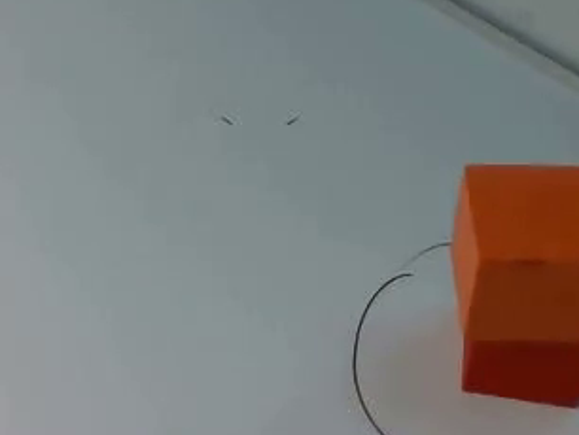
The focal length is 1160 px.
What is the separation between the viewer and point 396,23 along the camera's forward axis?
0.688 m

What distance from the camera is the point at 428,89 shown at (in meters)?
0.646

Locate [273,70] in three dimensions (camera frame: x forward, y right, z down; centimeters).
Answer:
(66.1, -0.9, -8.4)

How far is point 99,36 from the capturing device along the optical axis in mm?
687

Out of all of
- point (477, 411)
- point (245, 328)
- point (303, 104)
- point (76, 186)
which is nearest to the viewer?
point (477, 411)

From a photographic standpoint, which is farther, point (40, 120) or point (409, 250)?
point (40, 120)

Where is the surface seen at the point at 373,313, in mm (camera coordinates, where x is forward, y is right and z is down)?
(535, 39, 44)

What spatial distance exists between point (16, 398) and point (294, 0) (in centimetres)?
31.6

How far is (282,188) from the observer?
59.4 cm

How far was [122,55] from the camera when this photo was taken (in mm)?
675

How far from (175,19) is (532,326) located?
333 millimetres

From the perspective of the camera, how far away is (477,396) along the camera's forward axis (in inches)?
19.79

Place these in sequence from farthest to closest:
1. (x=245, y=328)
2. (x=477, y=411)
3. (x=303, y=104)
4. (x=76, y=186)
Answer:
(x=303, y=104) → (x=76, y=186) → (x=245, y=328) → (x=477, y=411)

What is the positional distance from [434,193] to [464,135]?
1.90 inches

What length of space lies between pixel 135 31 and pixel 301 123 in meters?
0.131

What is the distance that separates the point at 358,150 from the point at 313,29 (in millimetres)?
109

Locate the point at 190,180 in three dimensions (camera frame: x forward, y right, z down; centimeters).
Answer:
(60.0, -5.2, -1.9)

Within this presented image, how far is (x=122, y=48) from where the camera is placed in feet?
2.227

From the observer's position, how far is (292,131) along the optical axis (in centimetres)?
62.5

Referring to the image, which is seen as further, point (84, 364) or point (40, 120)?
point (40, 120)

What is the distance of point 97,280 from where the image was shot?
553mm

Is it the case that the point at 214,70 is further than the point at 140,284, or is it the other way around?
the point at 214,70

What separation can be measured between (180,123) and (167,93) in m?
0.027
